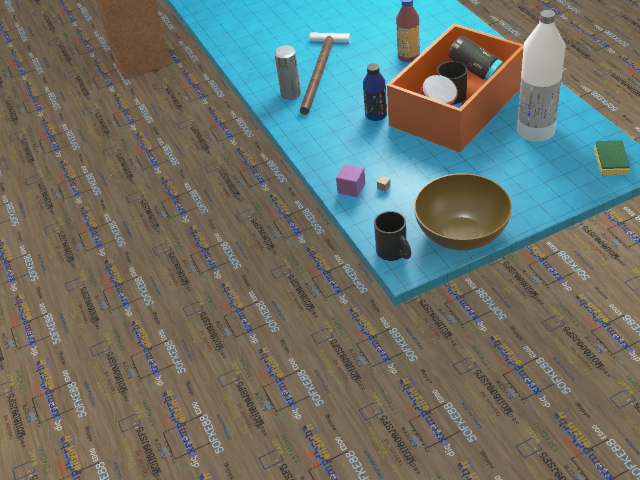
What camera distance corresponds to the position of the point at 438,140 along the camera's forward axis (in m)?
2.045

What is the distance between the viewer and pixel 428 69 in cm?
215.8

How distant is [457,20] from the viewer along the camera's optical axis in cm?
242.1

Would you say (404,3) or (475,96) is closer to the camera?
(475,96)

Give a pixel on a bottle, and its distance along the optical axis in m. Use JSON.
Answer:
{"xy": [374, 93], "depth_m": 2.081}

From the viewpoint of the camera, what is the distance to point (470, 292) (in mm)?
2902

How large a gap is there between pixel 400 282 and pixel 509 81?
64.9 centimetres

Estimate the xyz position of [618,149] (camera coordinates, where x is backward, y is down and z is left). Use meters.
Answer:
(-1.943, -0.202, -0.667)

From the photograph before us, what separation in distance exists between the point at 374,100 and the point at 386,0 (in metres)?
0.569

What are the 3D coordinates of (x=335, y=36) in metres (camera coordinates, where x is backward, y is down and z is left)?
(-2.379, -0.556, -0.042)

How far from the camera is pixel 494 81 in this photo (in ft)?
6.652

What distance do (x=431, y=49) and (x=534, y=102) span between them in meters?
0.316

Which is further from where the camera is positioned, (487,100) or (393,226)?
(487,100)

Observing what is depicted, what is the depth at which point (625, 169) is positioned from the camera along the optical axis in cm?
190.8

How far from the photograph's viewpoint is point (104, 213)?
335.6cm

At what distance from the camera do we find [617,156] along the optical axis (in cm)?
192.8

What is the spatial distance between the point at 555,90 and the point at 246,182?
168.2cm

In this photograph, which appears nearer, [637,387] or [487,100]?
[487,100]
